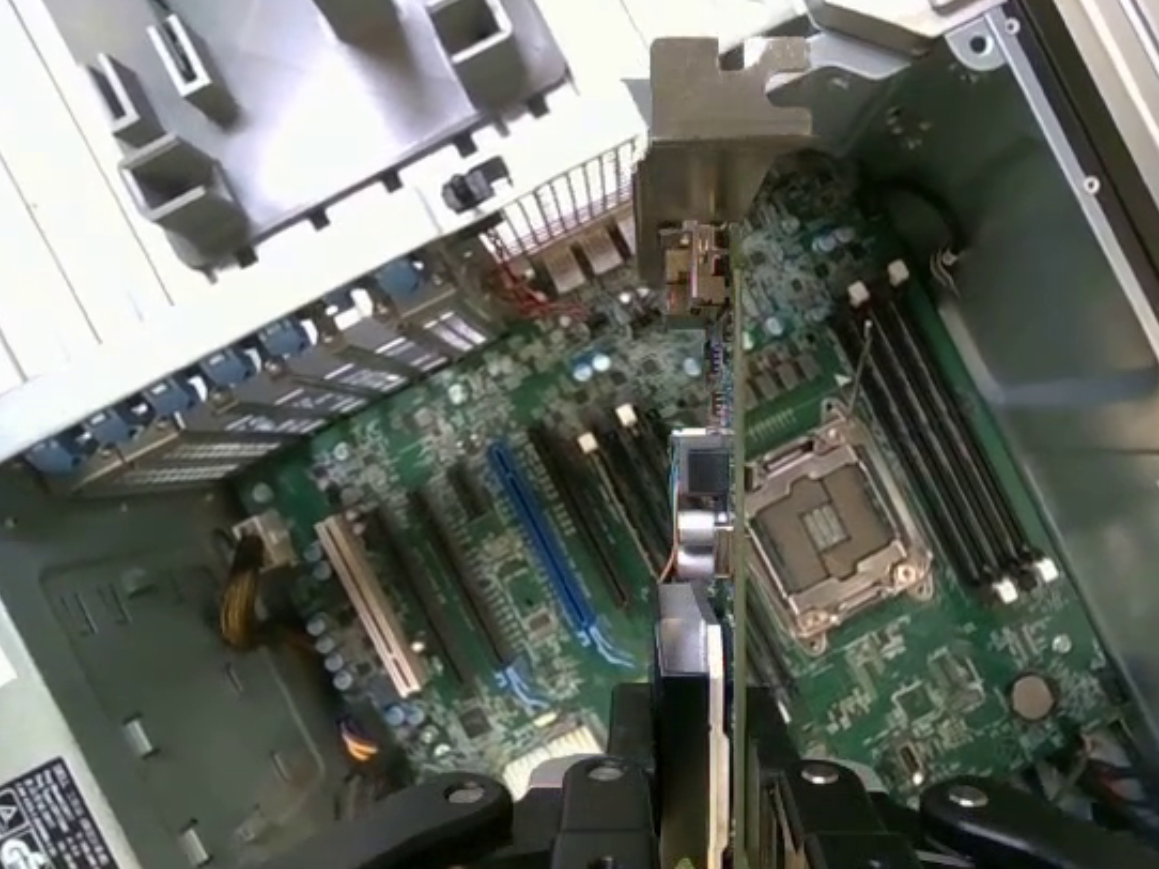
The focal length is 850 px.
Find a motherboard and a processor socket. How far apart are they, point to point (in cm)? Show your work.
Motherboard: at (473, 527), depth ≈ 38.3 cm
Processor socket: at (839, 549), depth ≈ 38.3 cm
Offset across the image ≈ 16.6 cm
Depth offset = 38.3 − 38.3 = 0.0 cm
Distance = √(offset across the image² + depth offset²) = √(16.6² + 0.0²) = 16.6 cm
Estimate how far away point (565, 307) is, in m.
0.377
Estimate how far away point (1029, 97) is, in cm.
23.5
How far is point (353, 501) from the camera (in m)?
0.381
